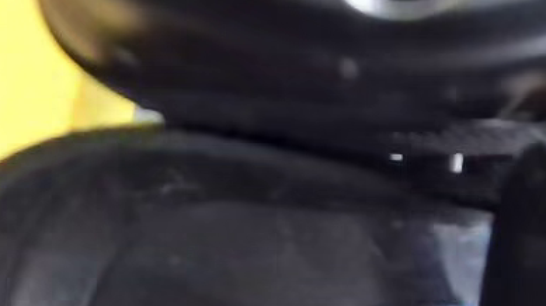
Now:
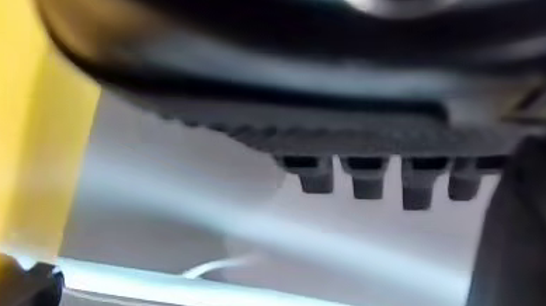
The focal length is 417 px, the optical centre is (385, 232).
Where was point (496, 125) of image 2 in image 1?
on the gripper
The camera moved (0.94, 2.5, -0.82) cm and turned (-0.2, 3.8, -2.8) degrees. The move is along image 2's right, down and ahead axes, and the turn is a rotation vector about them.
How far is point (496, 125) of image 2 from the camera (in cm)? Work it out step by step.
In image 1: it moves with the camera, so can't triangulate
Depth ≈ 5.8 cm
